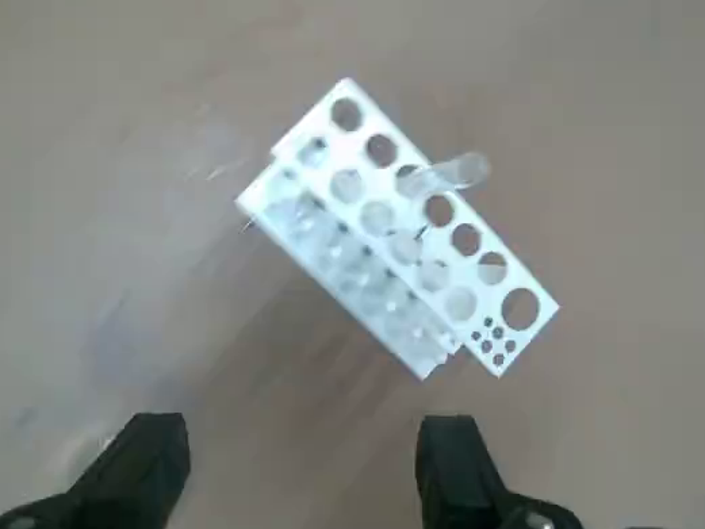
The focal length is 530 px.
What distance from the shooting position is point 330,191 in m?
0.337

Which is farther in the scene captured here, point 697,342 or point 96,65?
point 697,342

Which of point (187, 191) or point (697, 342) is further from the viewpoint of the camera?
point (697, 342)

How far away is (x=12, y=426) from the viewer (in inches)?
14.77

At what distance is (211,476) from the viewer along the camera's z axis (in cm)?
41.1

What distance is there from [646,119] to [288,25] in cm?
35.5

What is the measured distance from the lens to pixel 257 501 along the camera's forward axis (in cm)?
42.0

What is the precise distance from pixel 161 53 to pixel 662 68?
47.1 cm

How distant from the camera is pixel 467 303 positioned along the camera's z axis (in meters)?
0.361

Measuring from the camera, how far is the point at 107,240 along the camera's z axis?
392 mm

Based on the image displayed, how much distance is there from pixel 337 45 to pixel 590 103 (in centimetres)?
24.8

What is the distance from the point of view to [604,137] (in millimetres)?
502

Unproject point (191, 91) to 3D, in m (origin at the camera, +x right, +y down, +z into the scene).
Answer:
(-0.127, -0.137, 0.408)

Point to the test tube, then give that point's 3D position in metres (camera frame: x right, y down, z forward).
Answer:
(445, 180), at (0.052, -0.047, 0.294)

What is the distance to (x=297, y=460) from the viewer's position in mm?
428

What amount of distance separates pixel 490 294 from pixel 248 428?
0.712ft

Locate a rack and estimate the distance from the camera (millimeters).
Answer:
[401,222], 347 millimeters

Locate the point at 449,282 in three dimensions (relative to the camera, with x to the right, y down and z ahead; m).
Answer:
(0.066, 0.012, 0.357)

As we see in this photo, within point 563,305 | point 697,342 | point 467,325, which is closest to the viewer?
point 467,325
